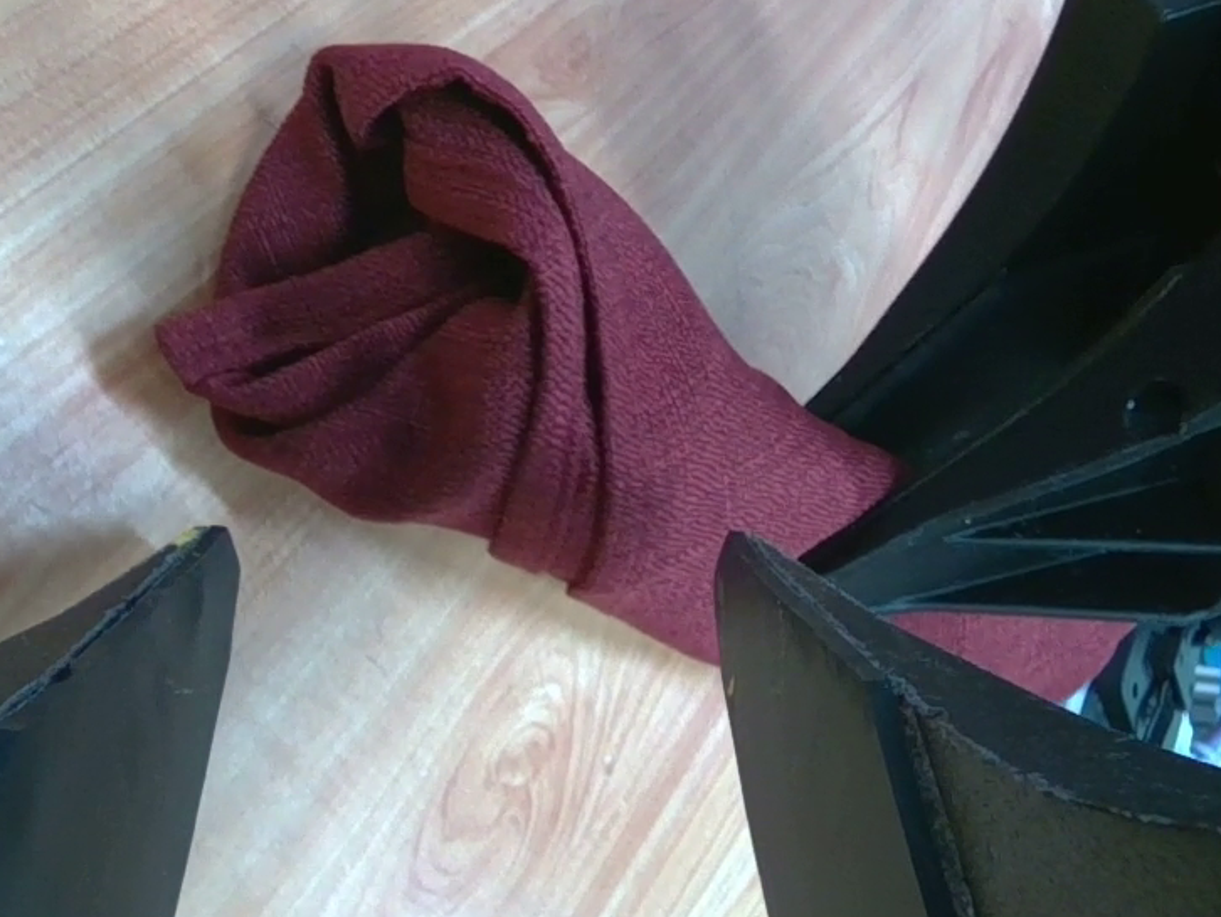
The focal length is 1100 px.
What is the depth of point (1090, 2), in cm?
16.4
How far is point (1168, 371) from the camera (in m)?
0.156
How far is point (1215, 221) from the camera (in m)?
0.172
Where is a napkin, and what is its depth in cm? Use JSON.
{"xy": [476, 354], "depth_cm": 15.4}
